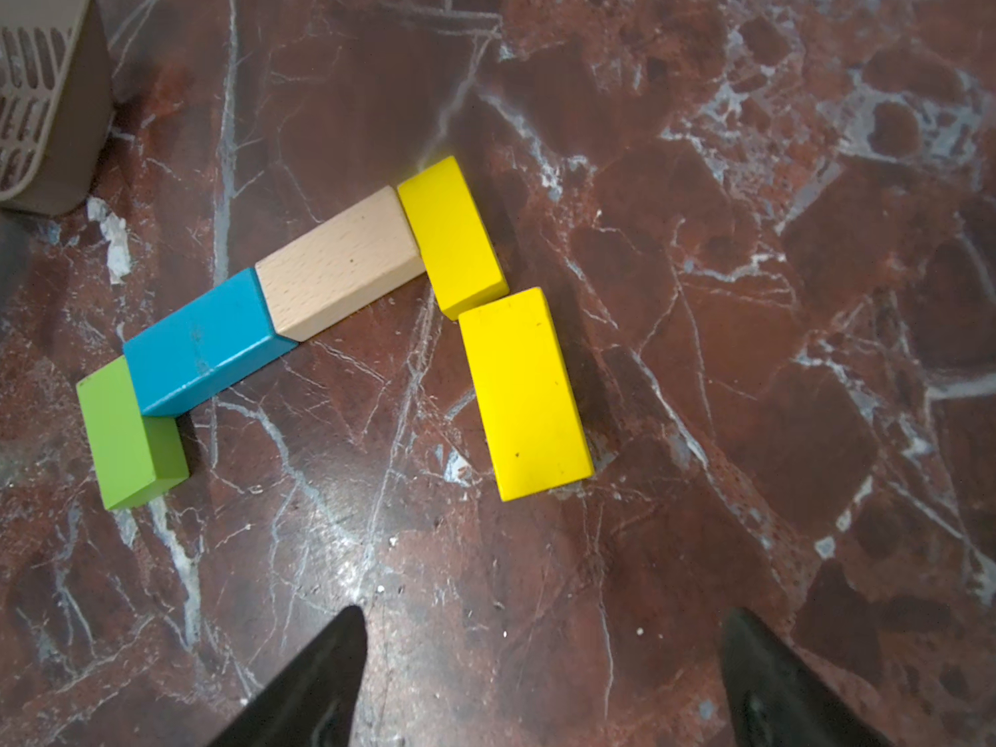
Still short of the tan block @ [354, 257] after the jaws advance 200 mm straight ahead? no
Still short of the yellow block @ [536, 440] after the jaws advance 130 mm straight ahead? no
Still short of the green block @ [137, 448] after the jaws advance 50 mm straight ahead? yes
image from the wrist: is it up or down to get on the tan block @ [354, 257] up
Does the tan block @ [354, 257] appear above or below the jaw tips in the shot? above
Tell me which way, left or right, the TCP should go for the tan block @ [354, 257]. left
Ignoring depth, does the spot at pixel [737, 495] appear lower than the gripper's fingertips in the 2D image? no
